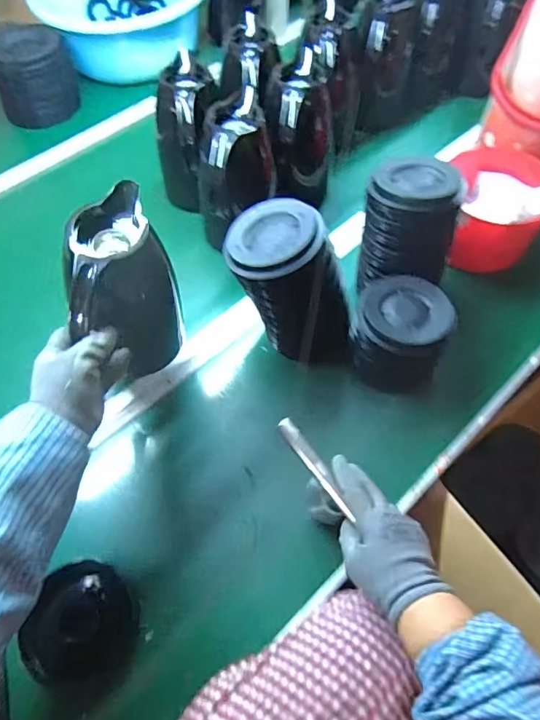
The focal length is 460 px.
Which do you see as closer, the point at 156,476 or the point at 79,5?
the point at 156,476

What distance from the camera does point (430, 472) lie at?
0.580 metres

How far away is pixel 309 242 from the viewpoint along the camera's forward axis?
0.544 metres

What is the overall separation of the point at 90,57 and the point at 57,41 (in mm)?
64

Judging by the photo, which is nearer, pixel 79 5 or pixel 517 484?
pixel 517 484

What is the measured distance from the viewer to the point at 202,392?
64.7 centimetres

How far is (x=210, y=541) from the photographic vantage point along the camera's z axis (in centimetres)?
53.1

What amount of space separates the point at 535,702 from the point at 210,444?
417 millimetres

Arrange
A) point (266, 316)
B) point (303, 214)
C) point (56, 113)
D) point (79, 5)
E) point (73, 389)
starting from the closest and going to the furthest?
1. point (73, 389)
2. point (303, 214)
3. point (266, 316)
4. point (56, 113)
5. point (79, 5)

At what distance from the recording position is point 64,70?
3.216ft

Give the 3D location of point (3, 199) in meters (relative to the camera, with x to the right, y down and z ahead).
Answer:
(-0.509, -0.301, 0.890)

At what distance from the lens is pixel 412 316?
1.942 feet

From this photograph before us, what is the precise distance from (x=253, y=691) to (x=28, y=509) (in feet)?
0.865

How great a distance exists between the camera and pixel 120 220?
0.481 meters

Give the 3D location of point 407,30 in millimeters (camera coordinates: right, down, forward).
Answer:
(239, -575, 865)

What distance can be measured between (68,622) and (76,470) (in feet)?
0.708

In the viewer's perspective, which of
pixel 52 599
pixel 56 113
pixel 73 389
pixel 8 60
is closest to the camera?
pixel 73 389

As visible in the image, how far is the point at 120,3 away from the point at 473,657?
144.9 cm

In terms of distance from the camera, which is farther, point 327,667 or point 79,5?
point 79,5

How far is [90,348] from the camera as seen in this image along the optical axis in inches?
16.47

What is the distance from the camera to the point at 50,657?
451 millimetres

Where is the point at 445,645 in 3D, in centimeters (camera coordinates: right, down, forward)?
(13.2, 21.6, 33.3)

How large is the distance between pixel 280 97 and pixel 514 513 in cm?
73.1
